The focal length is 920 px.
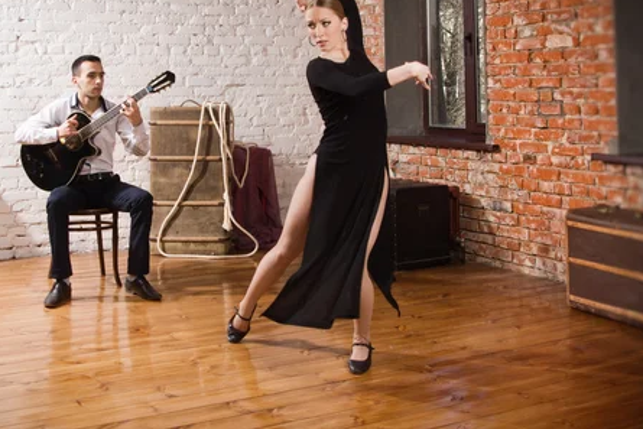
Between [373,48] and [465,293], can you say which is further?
[373,48]

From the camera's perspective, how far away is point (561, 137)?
4637 mm

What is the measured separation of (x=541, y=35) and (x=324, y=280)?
6.05ft

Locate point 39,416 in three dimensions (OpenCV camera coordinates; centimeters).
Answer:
(-90, 65, 293)

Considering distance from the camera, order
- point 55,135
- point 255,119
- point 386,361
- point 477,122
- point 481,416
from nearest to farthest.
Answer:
point 481,416 → point 386,361 → point 55,135 → point 477,122 → point 255,119

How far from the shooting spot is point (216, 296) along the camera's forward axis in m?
4.70

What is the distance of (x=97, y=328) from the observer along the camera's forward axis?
13.4 ft

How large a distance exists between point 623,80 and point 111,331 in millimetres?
3699

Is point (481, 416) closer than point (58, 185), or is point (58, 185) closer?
point (481, 416)

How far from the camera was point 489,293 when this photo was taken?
461cm

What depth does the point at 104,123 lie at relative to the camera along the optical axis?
4.67 meters

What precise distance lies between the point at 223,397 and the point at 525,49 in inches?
102

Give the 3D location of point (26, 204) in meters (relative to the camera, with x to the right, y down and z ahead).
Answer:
(-1.91, -0.07, 5.90)

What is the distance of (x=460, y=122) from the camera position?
583 cm

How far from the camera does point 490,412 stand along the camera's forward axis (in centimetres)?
290

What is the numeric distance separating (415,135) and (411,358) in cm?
271

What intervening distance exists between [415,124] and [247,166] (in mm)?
1134

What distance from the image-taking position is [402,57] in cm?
613

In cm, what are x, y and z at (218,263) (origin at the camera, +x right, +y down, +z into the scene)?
(-63, 30, 564)

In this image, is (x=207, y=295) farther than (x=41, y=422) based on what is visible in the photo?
Yes

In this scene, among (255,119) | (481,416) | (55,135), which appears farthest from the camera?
(255,119)

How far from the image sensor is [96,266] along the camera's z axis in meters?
5.58

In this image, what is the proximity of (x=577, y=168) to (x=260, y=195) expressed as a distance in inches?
100
